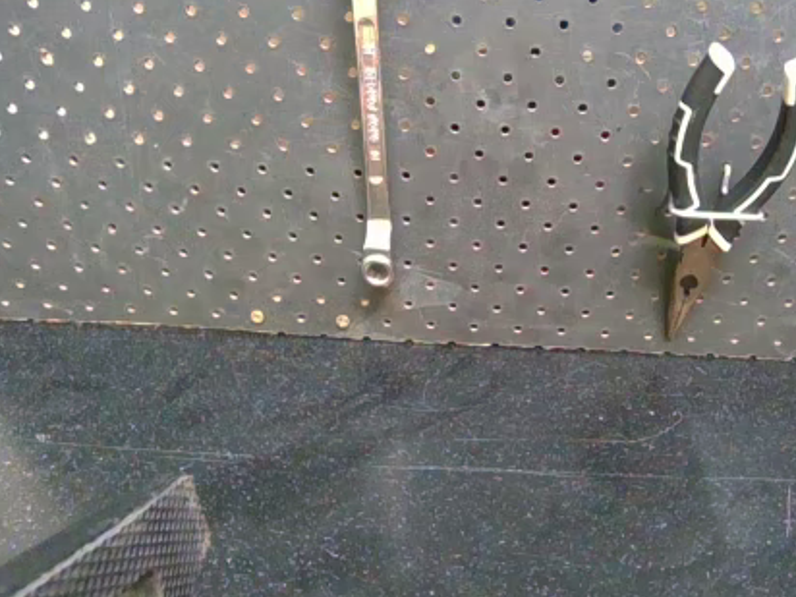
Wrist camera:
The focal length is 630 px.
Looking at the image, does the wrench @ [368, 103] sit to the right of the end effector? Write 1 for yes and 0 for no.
0
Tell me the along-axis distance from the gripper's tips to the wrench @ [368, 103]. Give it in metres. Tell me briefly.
Still 0.241 meters.
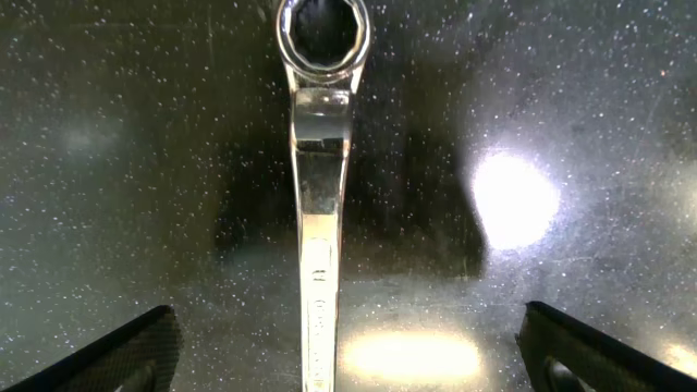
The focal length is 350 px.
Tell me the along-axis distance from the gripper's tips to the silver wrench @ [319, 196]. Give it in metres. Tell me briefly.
Still 0.015 meters.
